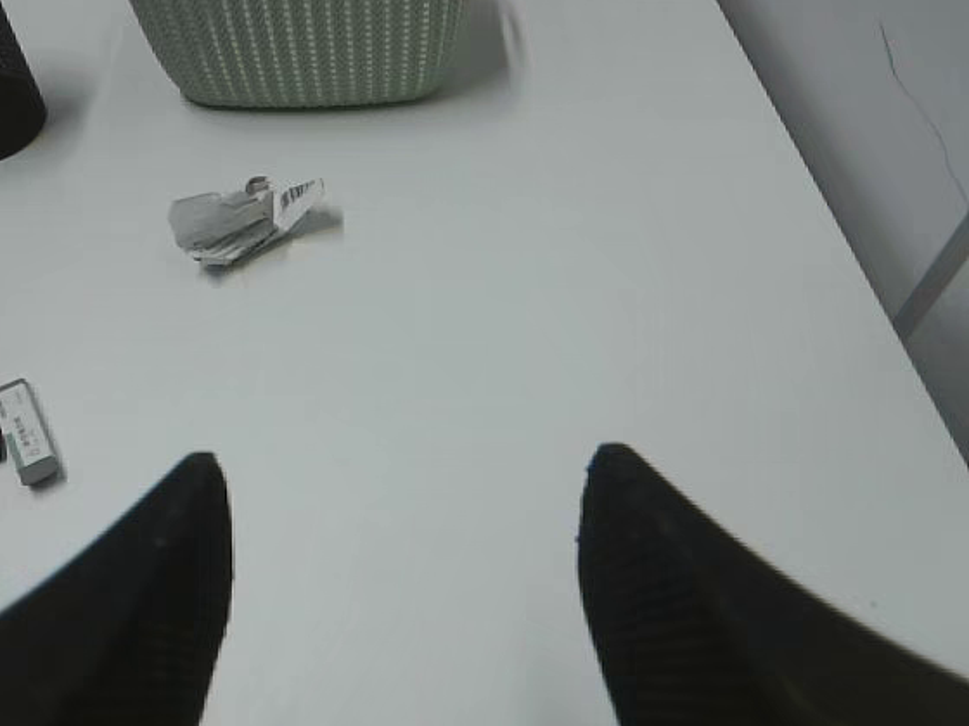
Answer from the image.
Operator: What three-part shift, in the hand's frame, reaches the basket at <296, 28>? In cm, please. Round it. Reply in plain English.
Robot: Roughly 5 cm to the left, 4 cm up and 37 cm forward.
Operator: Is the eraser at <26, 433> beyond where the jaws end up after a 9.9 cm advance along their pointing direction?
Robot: yes
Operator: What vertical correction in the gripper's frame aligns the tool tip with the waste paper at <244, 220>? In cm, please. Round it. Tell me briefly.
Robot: It's 5 cm down.
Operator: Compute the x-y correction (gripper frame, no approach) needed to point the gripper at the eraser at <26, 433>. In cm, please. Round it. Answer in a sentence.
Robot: The gripper should go 16 cm to the left and 11 cm down.
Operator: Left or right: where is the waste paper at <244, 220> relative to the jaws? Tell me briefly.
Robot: I'd say left.
